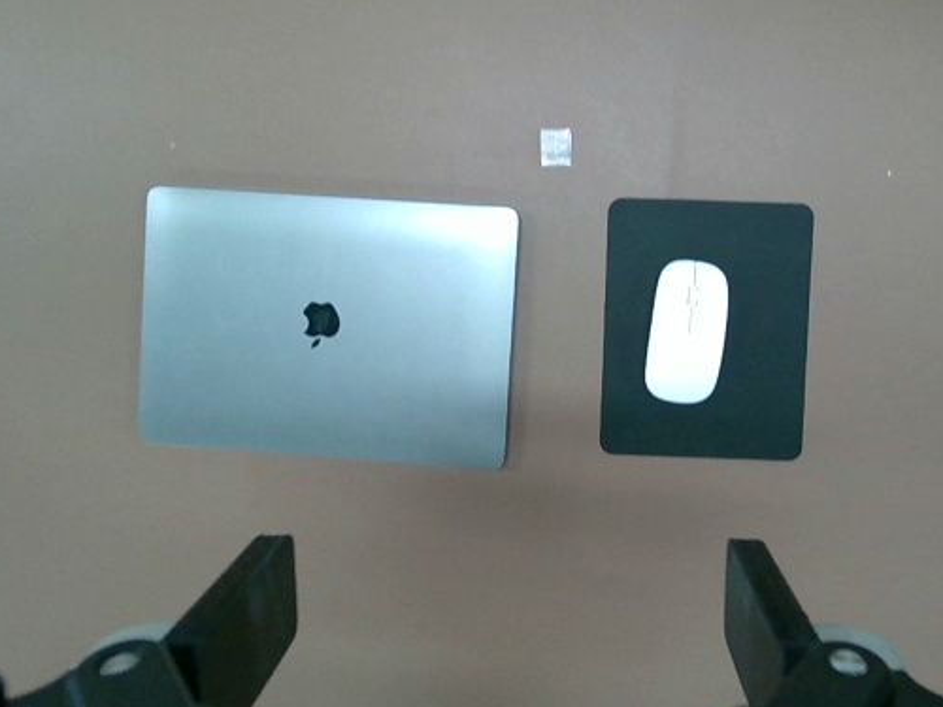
### From a fixed spot the same distance from both, which of the white mouse or the closed silver laptop would need more zoom to fill the frame?
the white mouse

### From one position equally far from both, which of the closed silver laptop or the white mouse would still fit entirely in the frame at a tighter zoom?
the white mouse

### Which way does the white mouse slide in the picture if it's pulled away from the dark apple logo, right or left?
right

### For a viewer looking at a mirror reflection of this photo, which item sits on the left-hand side, the white mouse or the closed silver laptop?
the white mouse

### Which side edge of the image, right or left, would the dark apple logo reach first if pushed sideways along the shortest route out?
left

